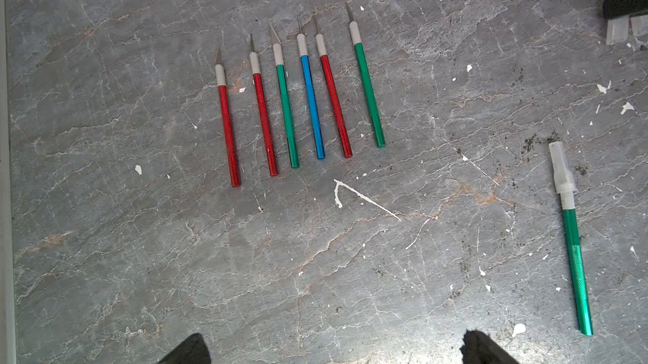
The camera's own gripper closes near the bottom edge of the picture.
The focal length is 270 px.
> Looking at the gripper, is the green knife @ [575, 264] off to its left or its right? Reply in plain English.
Right, I think.
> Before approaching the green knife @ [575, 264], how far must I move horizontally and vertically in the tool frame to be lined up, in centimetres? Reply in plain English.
Move 19.3 centimetres to the right and 5.0 centimetres down.
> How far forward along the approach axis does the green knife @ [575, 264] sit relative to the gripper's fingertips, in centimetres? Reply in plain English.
Roughly 10.8 centimetres.
